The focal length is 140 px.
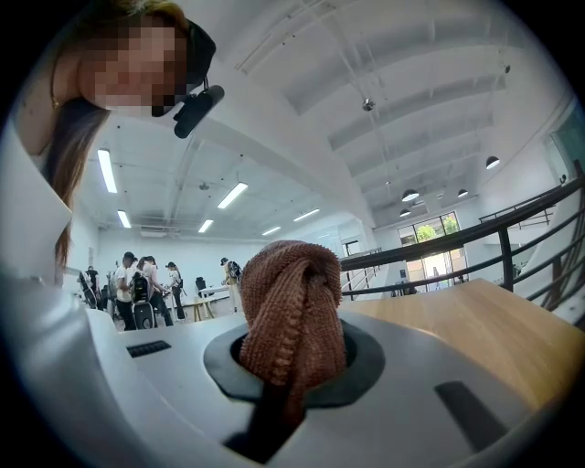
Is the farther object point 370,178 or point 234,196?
point 370,178

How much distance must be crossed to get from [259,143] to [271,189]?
3.374m

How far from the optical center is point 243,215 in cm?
572.8

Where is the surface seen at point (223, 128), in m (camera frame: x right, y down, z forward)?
(-0.604, -0.891, 0.912)

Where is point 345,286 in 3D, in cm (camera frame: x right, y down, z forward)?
(88.9, 91.9, 225.5)

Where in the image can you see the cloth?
(291, 314)

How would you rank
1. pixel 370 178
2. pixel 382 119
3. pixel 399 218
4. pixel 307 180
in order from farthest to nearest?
1. pixel 399 218
2. pixel 370 178
3. pixel 382 119
4. pixel 307 180

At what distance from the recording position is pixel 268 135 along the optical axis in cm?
131.2

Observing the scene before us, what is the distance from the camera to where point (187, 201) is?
3.761 meters

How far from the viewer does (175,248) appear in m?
4.728

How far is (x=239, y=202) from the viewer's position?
15.463ft

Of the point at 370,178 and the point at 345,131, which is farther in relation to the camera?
the point at 370,178

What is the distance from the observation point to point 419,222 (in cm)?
567.8

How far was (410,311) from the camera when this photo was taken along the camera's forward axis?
459mm

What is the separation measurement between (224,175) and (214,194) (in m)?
0.943

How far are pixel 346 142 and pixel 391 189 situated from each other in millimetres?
4080

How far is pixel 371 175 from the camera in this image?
182.81 inches

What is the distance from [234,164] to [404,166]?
18.810 feet
